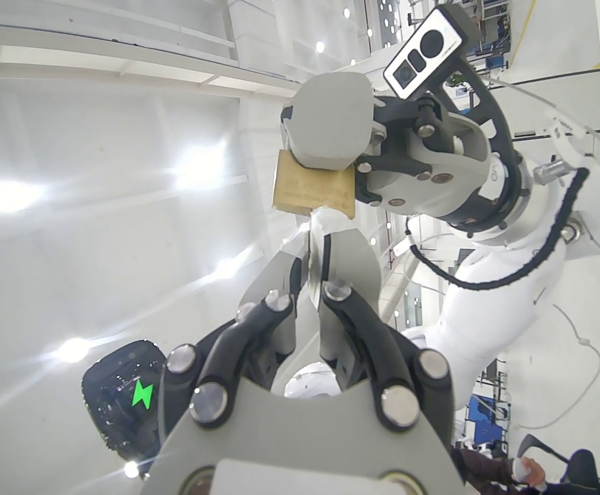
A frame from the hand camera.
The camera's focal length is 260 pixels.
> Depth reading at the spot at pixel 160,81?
~8.1 ft
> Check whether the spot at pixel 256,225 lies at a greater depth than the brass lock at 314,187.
Yes
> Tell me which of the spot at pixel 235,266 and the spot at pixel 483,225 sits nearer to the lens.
The spot at pixel 483,225
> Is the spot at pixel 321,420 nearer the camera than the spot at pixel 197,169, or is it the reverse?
The spot at pixel 321,420
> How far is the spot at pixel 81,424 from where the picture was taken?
~7.7 ft
